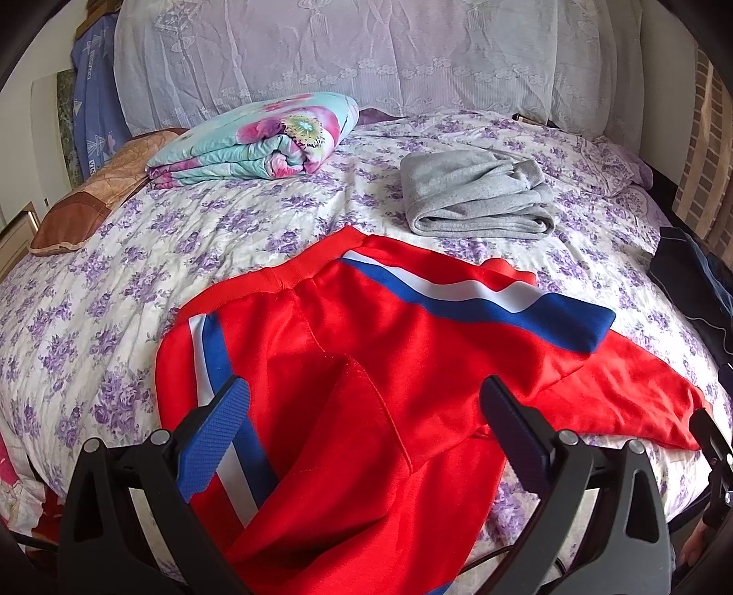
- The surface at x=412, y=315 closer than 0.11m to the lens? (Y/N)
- N.
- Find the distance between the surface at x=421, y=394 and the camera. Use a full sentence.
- The distance from the camera to the surface at x=421, y=394 is 0.151m.
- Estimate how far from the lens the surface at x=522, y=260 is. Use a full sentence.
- The surface at x=522, y=260 sits 0.315m from the camera.
